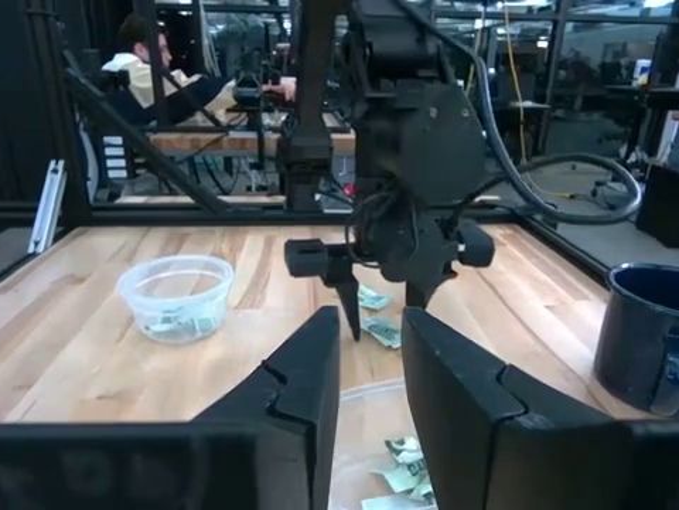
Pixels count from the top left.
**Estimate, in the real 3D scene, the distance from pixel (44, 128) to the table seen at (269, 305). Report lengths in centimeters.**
49.8

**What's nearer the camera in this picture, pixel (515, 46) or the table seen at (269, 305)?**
table seen at (269, 305)

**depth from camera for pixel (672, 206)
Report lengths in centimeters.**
301.3

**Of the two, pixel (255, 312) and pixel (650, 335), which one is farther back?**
pixel (255, 312)

